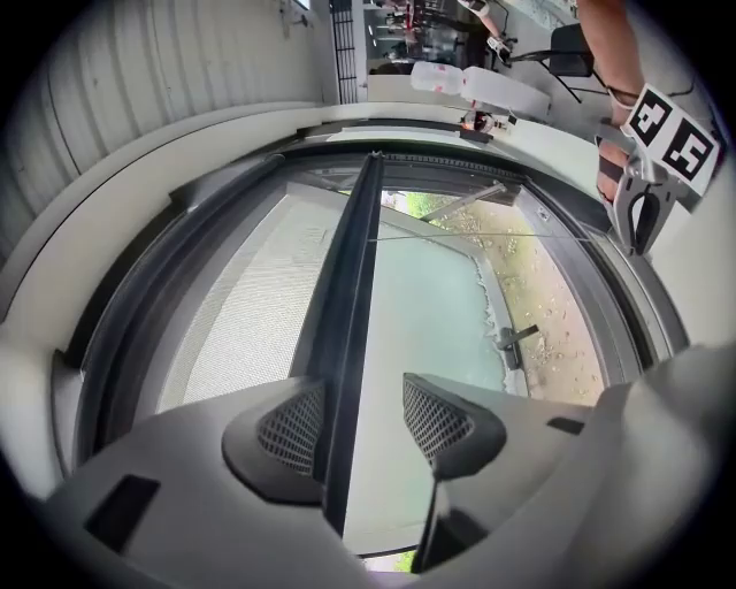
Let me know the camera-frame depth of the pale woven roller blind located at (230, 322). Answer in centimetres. 26.3
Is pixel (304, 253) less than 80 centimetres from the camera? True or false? True.
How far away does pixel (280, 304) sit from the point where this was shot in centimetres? 31.3
